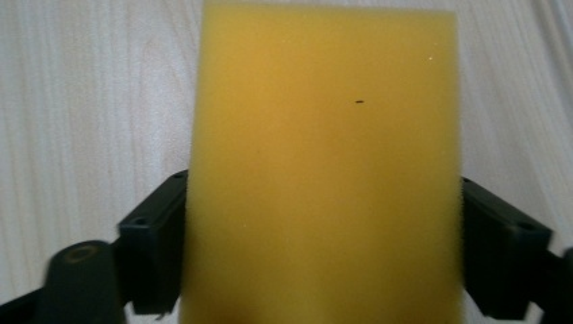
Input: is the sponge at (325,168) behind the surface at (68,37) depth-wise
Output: No.
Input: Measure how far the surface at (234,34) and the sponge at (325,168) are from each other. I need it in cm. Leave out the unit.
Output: 3.8
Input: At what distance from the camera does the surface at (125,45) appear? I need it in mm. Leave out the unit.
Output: 113
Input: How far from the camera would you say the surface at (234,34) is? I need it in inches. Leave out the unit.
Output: 2.7
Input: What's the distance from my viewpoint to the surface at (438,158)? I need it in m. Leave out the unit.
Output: 0.067
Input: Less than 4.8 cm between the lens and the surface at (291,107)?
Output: No.
